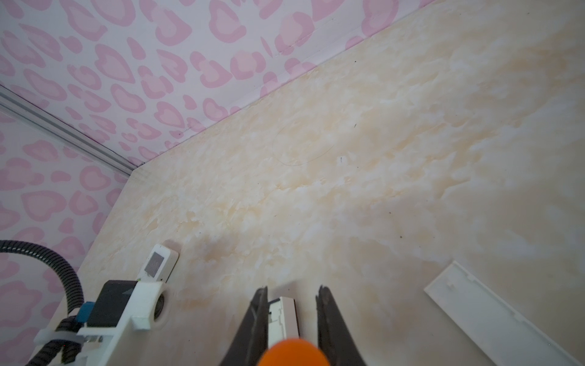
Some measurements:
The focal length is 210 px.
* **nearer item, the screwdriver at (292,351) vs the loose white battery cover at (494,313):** screwdriver
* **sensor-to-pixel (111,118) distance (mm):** 535
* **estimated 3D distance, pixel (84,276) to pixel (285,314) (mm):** 530
